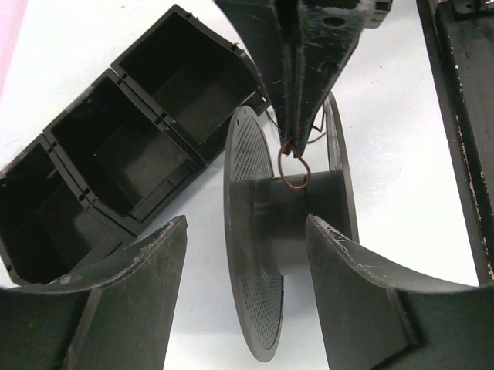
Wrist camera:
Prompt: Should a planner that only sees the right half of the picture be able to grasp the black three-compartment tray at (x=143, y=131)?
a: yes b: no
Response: b: no

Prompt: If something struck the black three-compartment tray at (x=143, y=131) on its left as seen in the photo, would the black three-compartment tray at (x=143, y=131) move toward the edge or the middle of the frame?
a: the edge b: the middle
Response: b: the middle

